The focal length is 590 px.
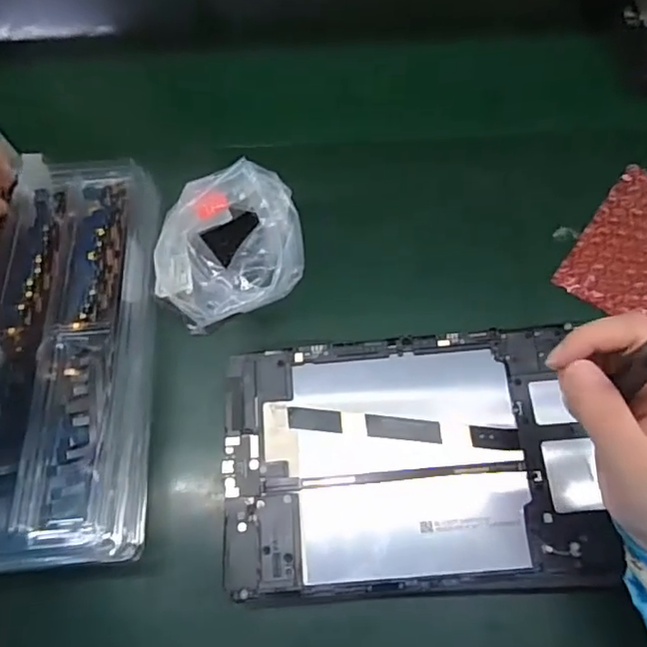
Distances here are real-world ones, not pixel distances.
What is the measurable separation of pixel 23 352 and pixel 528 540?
333 millimetres

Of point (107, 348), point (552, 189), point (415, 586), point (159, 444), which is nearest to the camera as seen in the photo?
point (415, 586)

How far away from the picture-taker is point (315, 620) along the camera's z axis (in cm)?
35.3

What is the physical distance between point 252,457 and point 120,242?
180 mm

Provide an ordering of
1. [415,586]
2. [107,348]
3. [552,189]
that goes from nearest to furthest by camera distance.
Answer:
[415,586] → [107,348] → [552,189]

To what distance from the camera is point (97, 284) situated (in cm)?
40.3

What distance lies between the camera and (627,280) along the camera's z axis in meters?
0.420

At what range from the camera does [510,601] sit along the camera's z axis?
0.343 m

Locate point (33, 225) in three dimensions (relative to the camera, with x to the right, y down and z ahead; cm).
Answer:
(-21.0, -7.1, 42.6)

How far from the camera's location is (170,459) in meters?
0.407

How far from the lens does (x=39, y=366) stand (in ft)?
1.197

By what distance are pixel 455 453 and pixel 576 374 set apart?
128 mm

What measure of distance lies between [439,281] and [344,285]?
0.240ft

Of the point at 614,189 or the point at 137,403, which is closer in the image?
the point at 137,403

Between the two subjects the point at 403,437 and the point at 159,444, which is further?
the point at 159,444

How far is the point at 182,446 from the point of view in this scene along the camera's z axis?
40.7cm

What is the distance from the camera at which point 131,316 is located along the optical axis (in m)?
0.388

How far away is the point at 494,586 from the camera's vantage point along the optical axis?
334mm

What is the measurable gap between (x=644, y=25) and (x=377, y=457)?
0.423 m

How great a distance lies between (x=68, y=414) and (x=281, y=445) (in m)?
0.131

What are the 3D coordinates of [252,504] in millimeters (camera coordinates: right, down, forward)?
(-43, 109, 353)

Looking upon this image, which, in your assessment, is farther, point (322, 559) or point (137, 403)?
point (137, 403)

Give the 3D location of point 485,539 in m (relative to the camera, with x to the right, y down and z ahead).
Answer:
(0.094, 0.125, 0.340)
